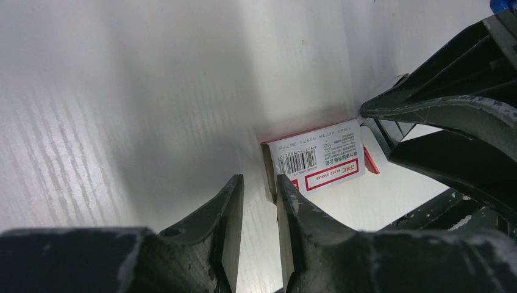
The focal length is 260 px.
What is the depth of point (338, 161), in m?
0.169
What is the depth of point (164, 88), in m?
0.130
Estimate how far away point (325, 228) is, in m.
0.076
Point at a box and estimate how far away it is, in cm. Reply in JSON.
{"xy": [316, 155], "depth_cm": 16.1}
